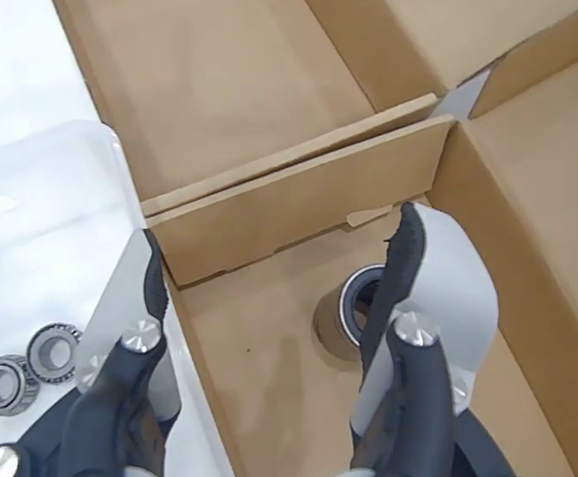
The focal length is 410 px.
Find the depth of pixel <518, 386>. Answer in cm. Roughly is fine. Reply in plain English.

The distance between the lens and pixel <518, 386> is 28 cm.

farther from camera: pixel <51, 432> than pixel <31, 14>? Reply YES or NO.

NO.

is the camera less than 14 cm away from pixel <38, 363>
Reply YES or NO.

NO.

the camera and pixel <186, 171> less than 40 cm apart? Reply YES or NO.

YES.

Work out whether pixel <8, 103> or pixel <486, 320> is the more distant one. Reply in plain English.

Between pixel <8, 103> and pixel <486, 320>, the more distant from the lens is pixel <8, 103>.

